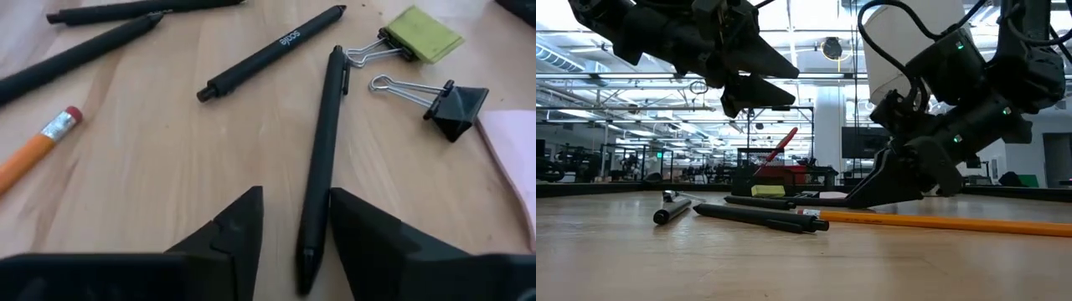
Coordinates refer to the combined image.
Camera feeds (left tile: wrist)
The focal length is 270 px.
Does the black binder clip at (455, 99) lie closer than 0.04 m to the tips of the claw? No
